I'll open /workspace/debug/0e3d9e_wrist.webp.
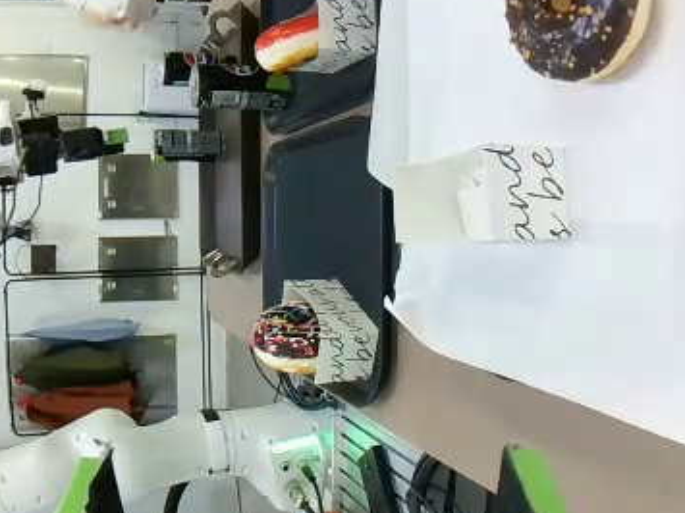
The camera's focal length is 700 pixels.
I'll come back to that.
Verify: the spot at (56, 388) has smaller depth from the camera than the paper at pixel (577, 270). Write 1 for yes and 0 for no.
0
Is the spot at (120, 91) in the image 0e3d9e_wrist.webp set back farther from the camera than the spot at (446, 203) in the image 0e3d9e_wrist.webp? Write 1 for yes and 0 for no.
1
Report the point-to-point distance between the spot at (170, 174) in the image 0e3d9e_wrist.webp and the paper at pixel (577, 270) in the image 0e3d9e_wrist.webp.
366 centimetres
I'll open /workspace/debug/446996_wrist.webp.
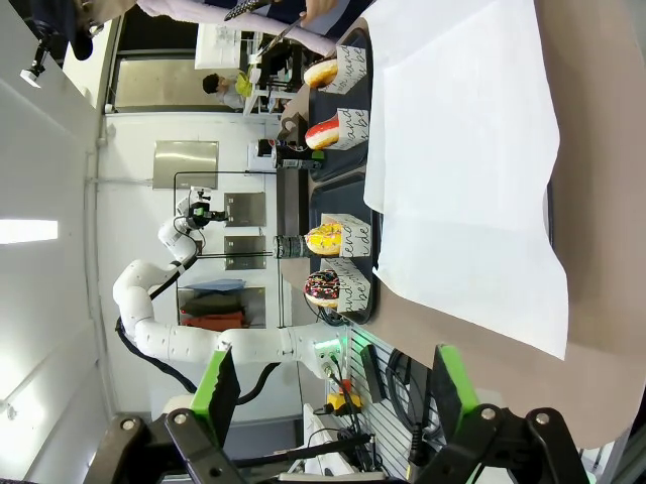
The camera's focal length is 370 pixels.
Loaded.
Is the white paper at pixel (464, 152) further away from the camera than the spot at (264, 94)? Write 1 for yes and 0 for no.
0
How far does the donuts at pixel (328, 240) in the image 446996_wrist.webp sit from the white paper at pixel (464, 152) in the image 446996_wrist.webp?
27 centimetres
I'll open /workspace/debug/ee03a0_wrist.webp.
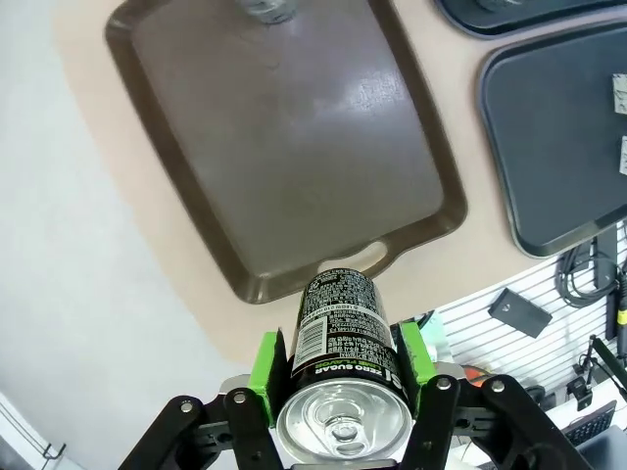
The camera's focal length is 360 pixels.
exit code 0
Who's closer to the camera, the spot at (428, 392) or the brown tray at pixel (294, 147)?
the spot at (428, 392)
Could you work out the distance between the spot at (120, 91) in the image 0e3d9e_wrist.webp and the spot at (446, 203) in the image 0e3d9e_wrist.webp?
353 centimetres
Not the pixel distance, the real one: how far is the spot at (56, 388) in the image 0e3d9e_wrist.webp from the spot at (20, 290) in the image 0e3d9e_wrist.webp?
59 centimetres
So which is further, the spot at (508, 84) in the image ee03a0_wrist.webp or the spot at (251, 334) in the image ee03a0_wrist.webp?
the spot at (251, 334) in the image ee03a0_wrist.webp
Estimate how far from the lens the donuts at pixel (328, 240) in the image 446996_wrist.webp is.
55 centimetres
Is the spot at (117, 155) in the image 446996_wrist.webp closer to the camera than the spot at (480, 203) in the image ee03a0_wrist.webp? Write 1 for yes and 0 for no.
0
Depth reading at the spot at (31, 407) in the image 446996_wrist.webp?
171 centimetres
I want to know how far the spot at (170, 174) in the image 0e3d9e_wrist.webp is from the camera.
381 centimetres
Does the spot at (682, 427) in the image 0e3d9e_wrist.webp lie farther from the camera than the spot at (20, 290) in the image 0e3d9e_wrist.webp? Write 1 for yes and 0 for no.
0
